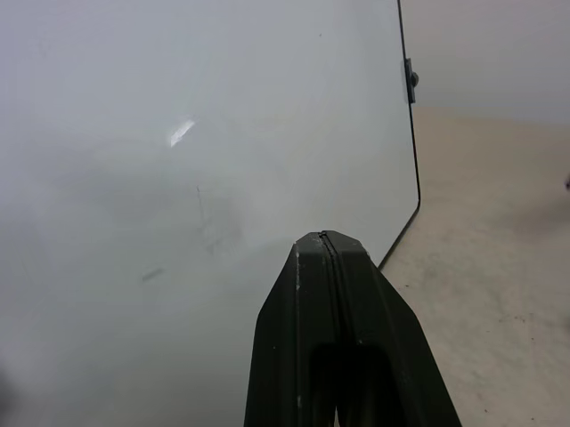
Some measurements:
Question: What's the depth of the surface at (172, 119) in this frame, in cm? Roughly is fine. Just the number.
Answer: 10

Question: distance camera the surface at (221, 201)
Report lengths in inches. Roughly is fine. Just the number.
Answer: 5

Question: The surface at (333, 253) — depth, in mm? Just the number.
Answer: 75

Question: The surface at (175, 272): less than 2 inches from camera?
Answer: no

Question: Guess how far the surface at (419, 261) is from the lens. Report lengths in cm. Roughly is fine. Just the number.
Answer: 25

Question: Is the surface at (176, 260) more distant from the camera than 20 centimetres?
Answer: no

